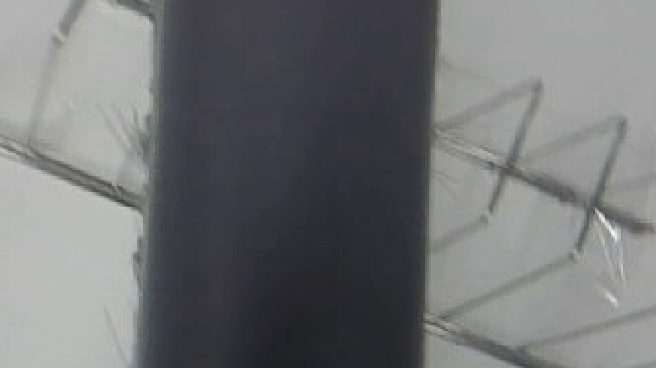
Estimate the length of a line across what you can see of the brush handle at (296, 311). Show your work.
Actual span ≈ 2.9 cm
Edge pixels: (141, 305), (422, 317)
Span in the image = √((422 - 141)² + (317 - 305)²) = 281 px
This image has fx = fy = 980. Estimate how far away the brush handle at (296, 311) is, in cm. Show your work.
Depth = focal length · actual span / span in the image = 980 · 2.9 / 281 = 10.1 cm
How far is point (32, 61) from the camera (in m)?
0.397
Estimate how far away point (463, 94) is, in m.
0.446
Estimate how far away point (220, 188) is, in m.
0.096
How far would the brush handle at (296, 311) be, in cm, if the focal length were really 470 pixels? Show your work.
Depth = focal length · actual span / span in the image = 470 · 2.9 / 281 = 4.9 cm
